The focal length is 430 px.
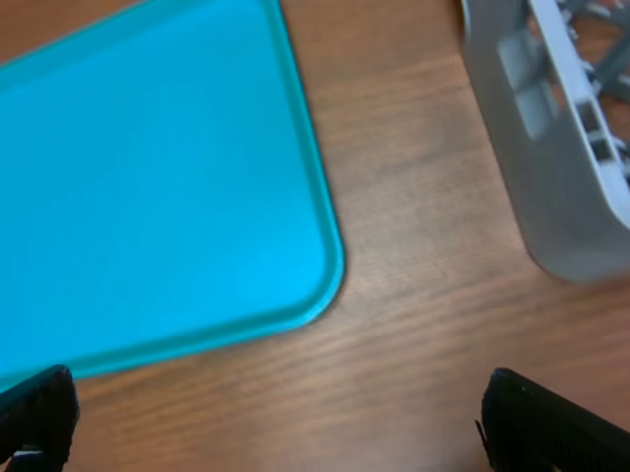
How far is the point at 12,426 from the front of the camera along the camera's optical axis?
0.07 m

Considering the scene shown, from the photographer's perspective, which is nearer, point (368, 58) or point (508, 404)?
point (508, 404)

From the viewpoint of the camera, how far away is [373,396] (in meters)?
0.28

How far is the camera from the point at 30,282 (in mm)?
353

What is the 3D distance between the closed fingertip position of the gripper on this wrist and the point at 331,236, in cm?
20.8

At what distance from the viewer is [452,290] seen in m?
0.29

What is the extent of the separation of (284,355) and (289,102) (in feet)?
0.63

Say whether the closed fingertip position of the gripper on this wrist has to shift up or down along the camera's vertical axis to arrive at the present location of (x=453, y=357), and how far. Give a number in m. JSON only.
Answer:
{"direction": "down", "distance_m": 0.043}

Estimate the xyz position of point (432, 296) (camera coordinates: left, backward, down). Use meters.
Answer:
(-0.077, -0.289, 0.040)

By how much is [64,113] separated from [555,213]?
40.1 cm

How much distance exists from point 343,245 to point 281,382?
4.15 inches

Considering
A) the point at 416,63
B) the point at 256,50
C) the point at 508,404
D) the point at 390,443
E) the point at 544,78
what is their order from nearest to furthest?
the point at 508,404 → the point at 544,78 → the point at 390,443 → the point at 416,63 → the point at 256,50

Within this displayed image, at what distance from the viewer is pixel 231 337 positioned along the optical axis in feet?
0.96

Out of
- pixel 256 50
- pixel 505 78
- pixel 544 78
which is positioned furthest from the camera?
pixel 256 50

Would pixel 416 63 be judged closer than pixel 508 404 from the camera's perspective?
No

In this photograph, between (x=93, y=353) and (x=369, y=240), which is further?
(x=93, y=353)

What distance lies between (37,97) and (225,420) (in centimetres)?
34.8

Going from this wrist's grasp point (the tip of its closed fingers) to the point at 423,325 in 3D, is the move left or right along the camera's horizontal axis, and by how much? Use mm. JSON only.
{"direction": "right", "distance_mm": 79}

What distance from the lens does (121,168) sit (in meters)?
0.35

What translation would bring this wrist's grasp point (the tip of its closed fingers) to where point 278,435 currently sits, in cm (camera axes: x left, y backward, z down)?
(1.7, -19.8, 10.4)

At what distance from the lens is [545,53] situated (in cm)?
20.8

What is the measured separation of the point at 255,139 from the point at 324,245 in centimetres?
10.3

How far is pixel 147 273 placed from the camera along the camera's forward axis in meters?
0.33

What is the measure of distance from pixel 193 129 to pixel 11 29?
0.26 m

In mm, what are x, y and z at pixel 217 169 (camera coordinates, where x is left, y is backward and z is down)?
(79, -335, -53)

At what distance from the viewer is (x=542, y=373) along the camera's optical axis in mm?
269

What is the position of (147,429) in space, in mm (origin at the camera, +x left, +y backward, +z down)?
(126, -311, 146)
